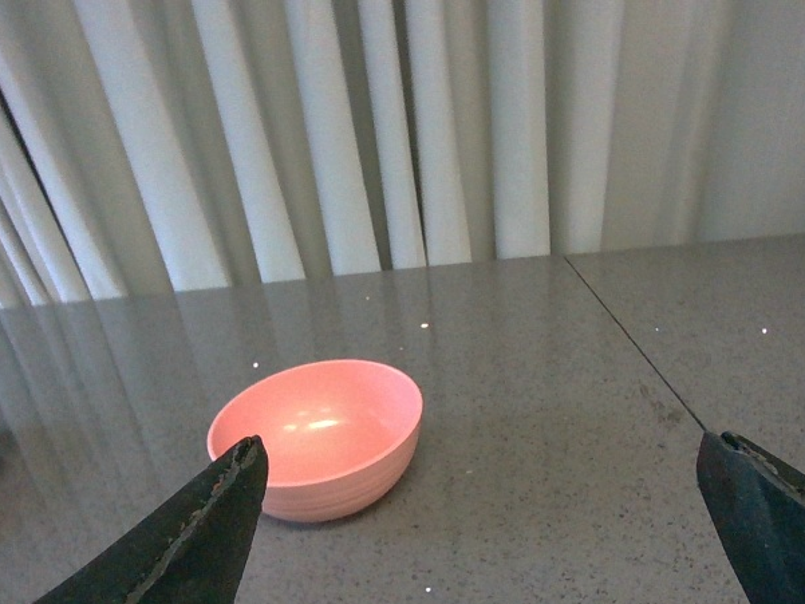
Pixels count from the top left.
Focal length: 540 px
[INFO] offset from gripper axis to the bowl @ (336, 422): 7.4cm left, then 19.6cm down
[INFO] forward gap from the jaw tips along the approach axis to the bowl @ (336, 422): 24.0cm
